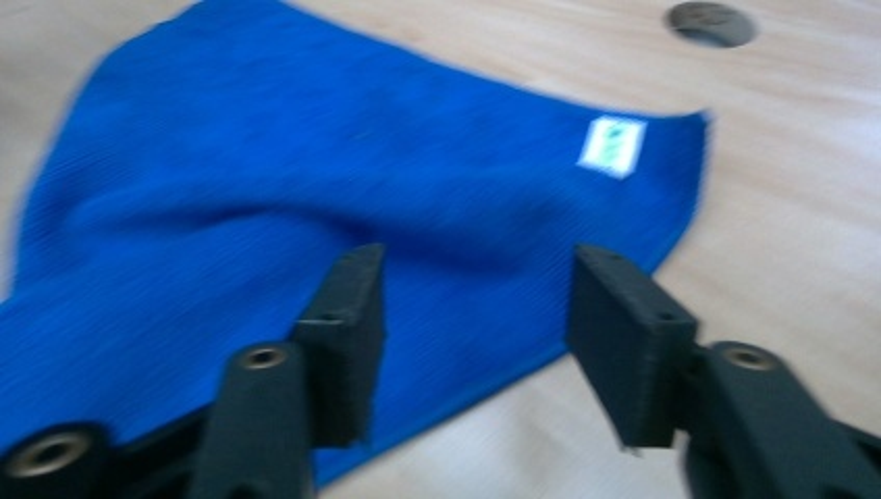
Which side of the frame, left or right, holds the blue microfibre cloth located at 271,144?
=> left
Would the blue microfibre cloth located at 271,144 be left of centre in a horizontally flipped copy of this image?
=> no
